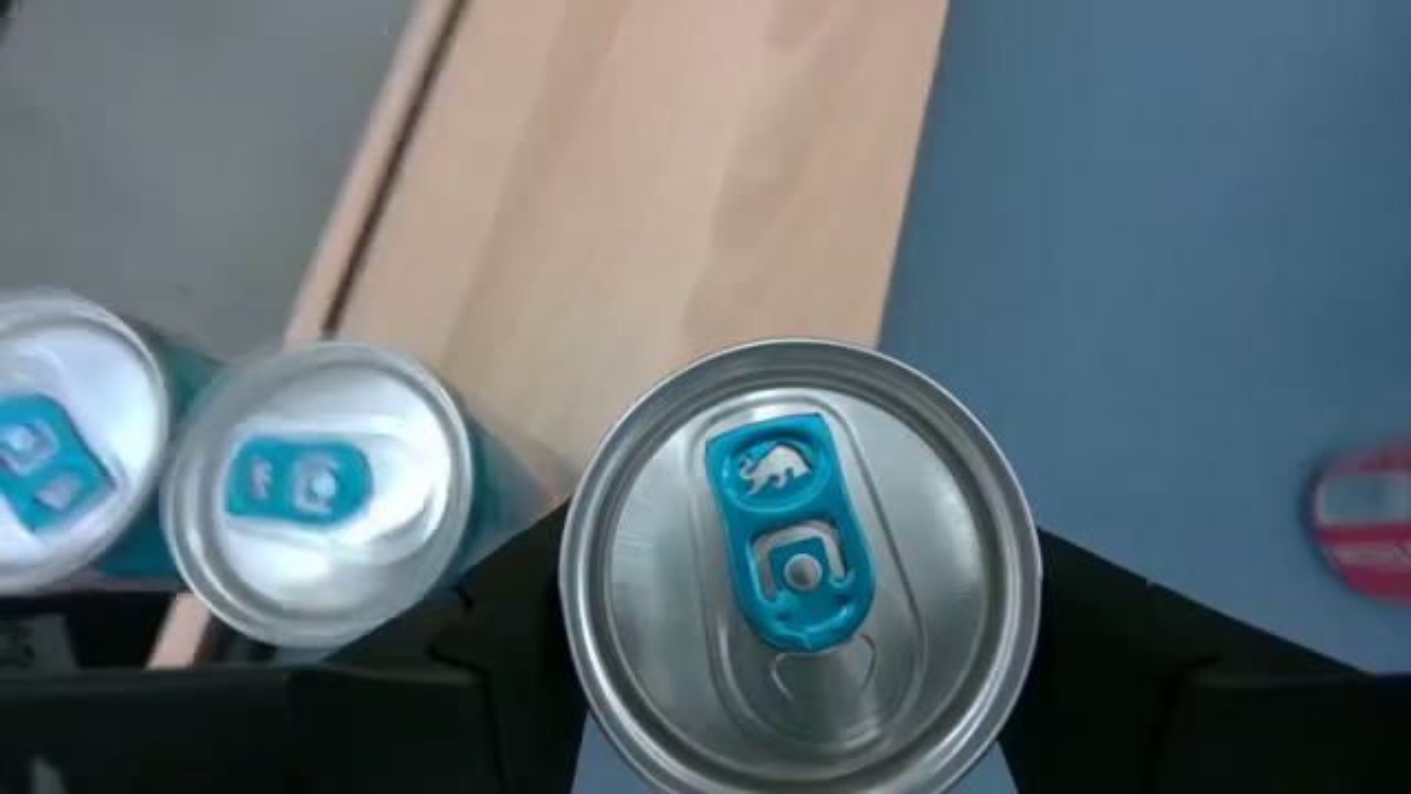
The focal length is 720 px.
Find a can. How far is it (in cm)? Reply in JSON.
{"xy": [801, 574], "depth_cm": 8.0}
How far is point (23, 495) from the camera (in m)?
0.116
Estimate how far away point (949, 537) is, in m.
0.082
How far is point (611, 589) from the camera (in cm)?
8.2
